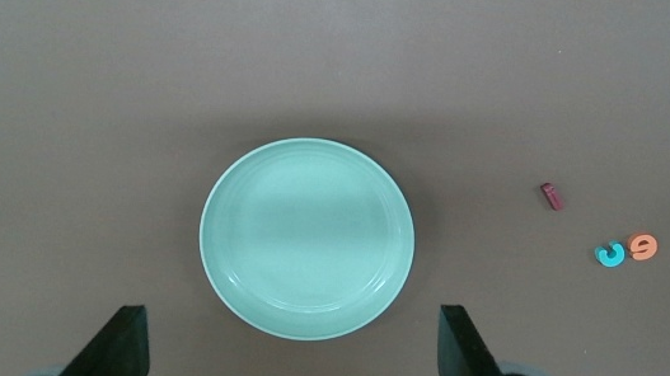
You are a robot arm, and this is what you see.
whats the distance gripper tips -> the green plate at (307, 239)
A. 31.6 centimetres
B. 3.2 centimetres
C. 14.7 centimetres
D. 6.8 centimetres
A.
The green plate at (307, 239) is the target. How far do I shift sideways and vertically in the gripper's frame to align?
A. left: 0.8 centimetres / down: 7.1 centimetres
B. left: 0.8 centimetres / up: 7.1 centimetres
A.
